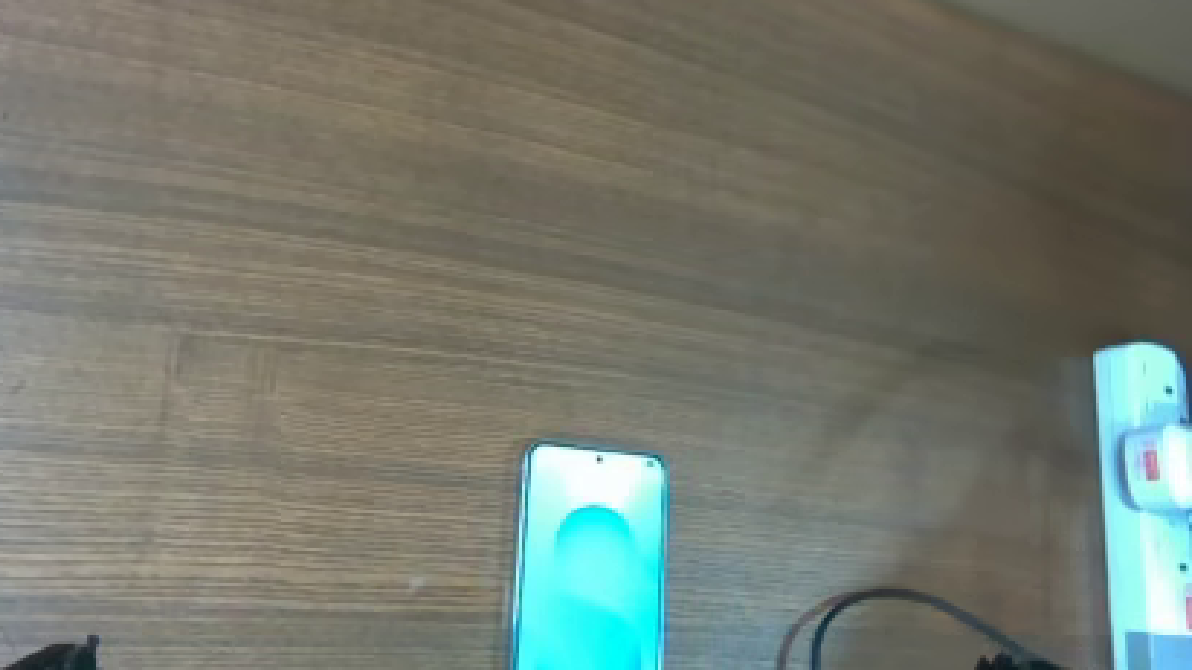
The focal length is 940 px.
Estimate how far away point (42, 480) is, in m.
0.339
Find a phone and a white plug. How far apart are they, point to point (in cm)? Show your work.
Phone: pixel (596, 488), depth: about 42.1 cm
White plug: pixel (1181, 480), depth: about 52.2 cm
Offset across the image: about 33.2 cm
Depth offset = 52.2 - 42.1 = 10.1 cm
Total distance = sqrt(offset across the image^2 + depth offset^2) = sqrt(33.2^2 + 10.1^2) = 34.7 cm
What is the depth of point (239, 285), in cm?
38.2
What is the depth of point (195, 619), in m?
0.351
